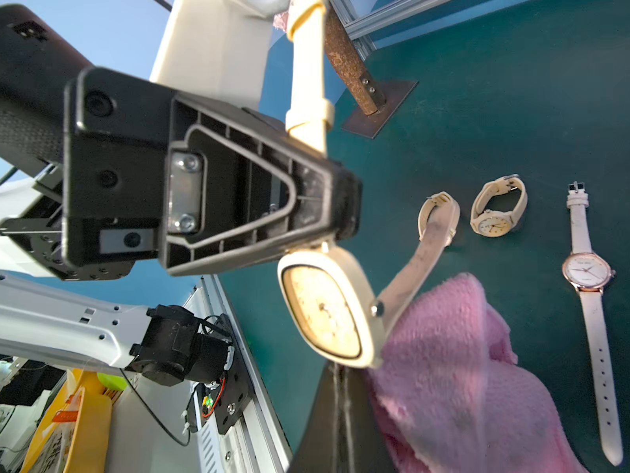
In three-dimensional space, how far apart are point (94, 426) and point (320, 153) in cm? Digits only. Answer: 83.7
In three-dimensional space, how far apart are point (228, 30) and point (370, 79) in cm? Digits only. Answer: 47.8
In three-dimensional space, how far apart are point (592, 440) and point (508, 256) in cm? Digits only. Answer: 13.9
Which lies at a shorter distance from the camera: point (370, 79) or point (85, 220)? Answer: point (85, 220)
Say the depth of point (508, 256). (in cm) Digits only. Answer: 25.6
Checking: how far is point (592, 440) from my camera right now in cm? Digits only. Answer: 17.2
